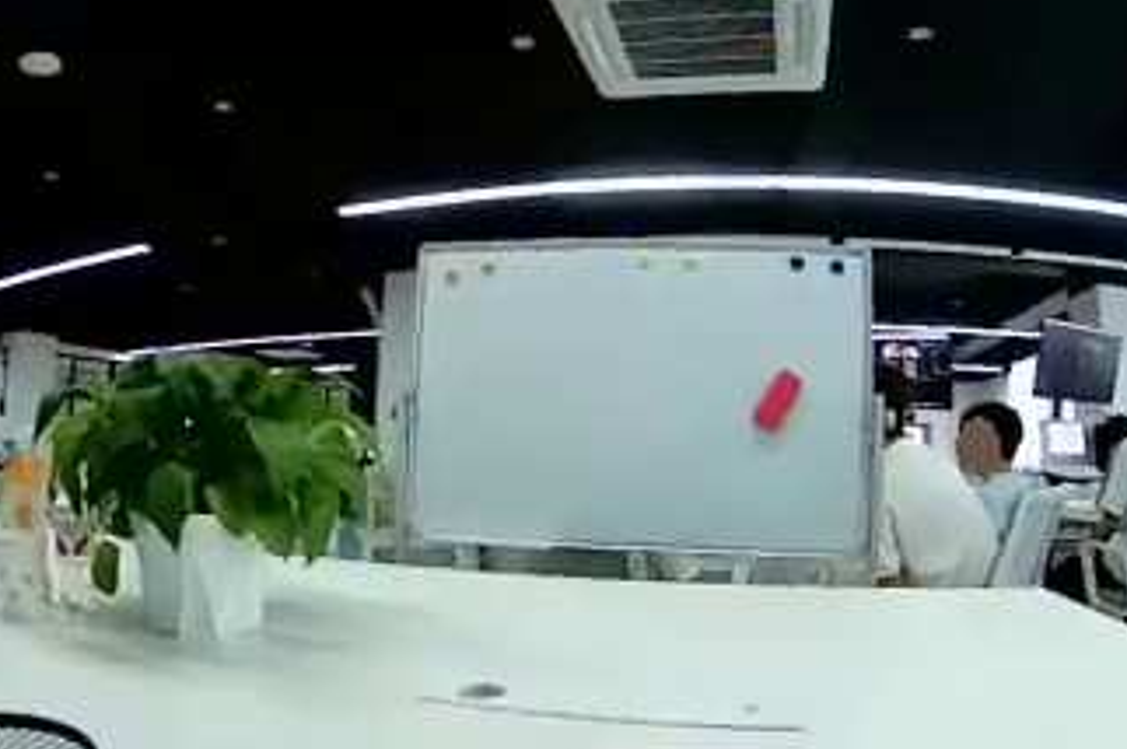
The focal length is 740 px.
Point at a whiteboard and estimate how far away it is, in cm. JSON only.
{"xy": [593, 376], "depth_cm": 140.4}
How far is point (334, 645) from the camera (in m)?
0.71
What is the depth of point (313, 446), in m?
0.68
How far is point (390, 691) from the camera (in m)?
0.58
